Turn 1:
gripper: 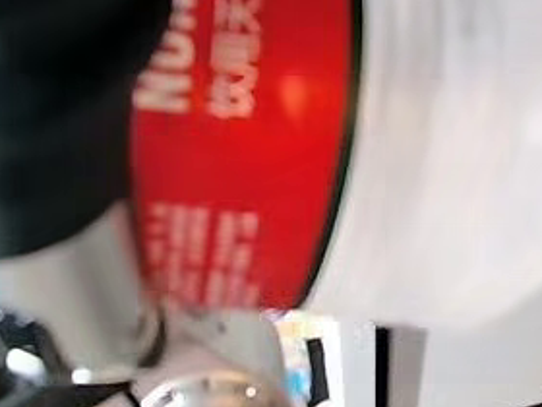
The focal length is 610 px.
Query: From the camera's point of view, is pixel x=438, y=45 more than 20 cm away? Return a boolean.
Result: false
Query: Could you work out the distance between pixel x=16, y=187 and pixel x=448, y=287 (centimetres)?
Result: 7.0
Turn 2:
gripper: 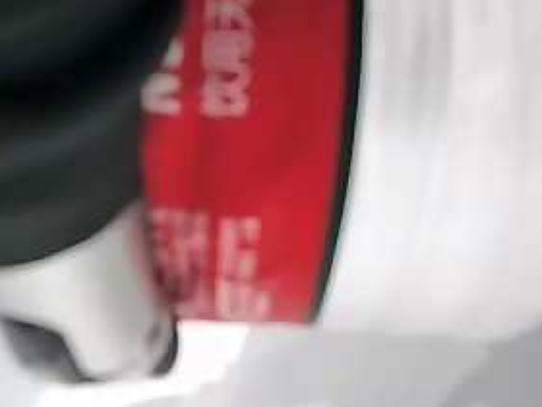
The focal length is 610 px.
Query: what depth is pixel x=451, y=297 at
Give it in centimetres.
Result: 9.0
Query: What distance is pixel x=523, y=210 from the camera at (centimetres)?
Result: 8.2
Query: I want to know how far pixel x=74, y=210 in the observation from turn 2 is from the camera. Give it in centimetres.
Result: 6.6
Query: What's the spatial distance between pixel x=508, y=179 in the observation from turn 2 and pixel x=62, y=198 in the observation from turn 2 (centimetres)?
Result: 5.5
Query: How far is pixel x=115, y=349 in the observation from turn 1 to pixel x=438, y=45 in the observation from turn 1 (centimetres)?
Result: 6.8
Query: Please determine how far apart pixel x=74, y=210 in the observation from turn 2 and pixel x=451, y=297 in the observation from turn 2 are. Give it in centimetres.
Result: 5.4
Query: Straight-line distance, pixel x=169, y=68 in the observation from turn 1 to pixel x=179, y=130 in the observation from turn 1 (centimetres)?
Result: 0.9
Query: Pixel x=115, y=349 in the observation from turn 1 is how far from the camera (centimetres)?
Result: 9.6
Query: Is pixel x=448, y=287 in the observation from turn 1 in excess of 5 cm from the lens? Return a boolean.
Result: true
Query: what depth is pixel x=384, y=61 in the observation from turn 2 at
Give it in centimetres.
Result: 7.8
